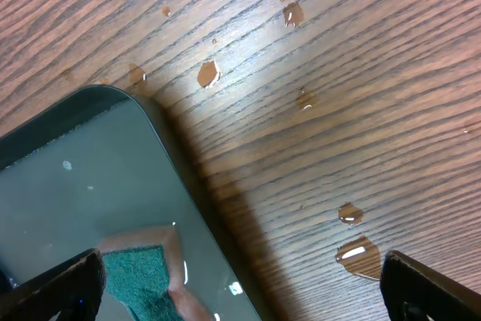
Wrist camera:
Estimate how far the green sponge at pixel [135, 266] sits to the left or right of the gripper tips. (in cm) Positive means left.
6.9
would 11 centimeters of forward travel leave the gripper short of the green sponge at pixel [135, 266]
no
